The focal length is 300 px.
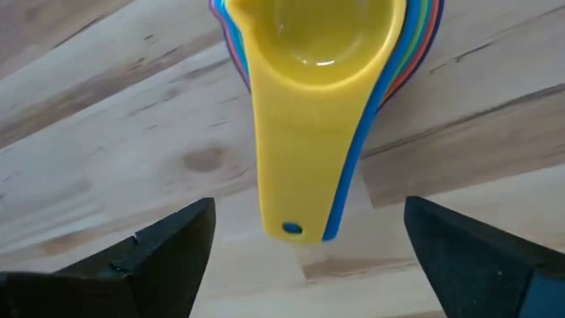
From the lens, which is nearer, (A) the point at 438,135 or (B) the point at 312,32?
(B) the point at 312,32

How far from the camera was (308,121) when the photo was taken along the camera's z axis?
0.361 feet

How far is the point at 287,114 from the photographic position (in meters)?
0.111

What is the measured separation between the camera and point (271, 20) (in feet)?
0.349

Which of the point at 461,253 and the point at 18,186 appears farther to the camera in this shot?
the point at 18,186

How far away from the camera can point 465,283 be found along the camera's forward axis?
76 mm

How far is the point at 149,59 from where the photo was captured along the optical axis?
0.195 meters

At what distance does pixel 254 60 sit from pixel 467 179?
0.149m

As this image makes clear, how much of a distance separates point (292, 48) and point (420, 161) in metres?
0.115

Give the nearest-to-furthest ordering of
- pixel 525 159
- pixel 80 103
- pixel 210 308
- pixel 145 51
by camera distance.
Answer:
pixel 525 159 → pixel 145 51 → pixel 80 103 → pixel 210 308

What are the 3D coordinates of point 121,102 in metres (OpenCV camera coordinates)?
(-0.115, -0.041, 0.211)

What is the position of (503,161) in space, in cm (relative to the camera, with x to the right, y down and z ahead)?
(12.8, 0.2, 16.9)

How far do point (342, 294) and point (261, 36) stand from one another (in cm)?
19.5

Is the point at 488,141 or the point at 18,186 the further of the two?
the point at 18,186

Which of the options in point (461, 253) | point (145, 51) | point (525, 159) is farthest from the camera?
point (145, 51)

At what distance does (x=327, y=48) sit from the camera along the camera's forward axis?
0.106 meters

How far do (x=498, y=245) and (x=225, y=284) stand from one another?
8.62 inches

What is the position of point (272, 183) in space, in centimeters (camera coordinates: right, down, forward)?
(-0.5, 1.1, 12.7)

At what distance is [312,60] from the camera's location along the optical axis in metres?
0.109

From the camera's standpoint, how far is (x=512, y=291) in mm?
62

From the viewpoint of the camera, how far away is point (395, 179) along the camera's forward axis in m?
0.186

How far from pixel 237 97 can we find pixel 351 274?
15.0 cm
